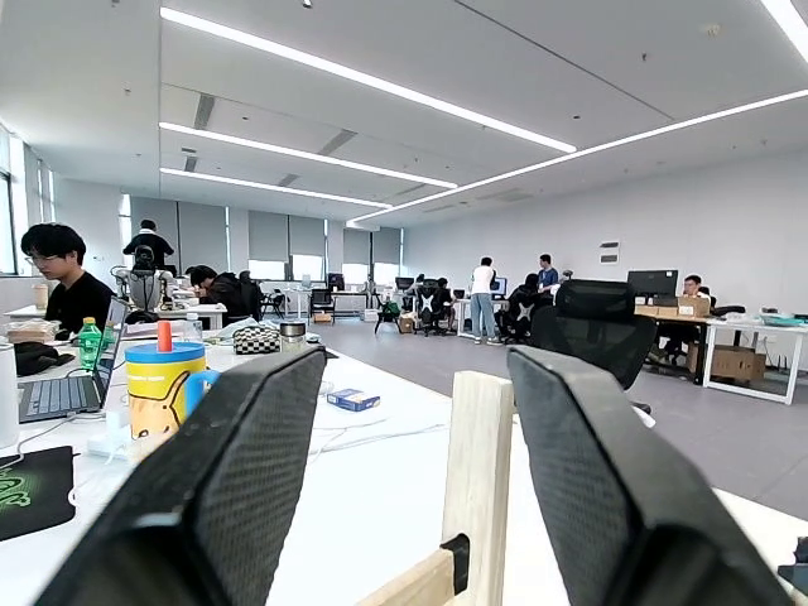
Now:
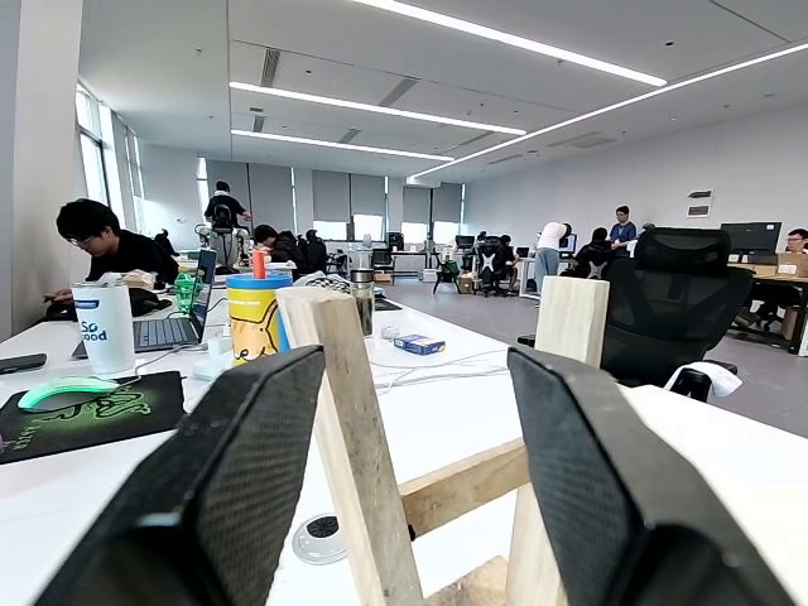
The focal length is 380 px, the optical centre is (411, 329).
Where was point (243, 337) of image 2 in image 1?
[142, 417]
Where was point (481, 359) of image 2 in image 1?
[417, 414]
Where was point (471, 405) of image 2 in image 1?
[403, 471]
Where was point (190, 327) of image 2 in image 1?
[91, 388]
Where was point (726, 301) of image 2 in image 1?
[636, 345]
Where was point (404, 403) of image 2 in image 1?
[335, 470]
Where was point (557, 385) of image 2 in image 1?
on the gripper
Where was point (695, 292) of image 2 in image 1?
[609, 337]
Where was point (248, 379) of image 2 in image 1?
on the gripper
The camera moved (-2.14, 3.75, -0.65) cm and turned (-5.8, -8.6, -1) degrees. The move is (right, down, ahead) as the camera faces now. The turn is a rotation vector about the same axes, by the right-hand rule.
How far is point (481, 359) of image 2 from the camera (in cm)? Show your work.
Same point in image 1: (417, 414)
Lens distortion: small
Without the rotation = (417, 414) rotated by (5.8, 8.6, 1) degrees = (473, 376)
Parallax in y = 376 - 359 = 17 px
Pixels from centre = 376 - 329 = 47 px
Depth = (focal length * move down - pixels from centre * move ahead) / parallax = (380 * 3.75 - 47 * (-0.65)) / 17 = (1425 - (-30.55)) / 17 = 1455.55 / 17 = 85.6 cm
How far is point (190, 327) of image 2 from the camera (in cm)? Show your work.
Same point in image 1: (91, 388)
Lens distortion: small
Without the rotation = (91, 388) rotated by (5.8, 8.6, 1) degrees = (180, 341)
Parallax in y = 341 - 327 = 14 px
Pixels from centre = 341 - 329 = 12 px
Depth = (focal length * move down - pixels from centre * move ahead) / parallax = (380 * 3.75 - 12 * (-0.65)) / 14 = (1425 - (-7.8)) / 14 = 1432.8 / 14 = 102.3 cm
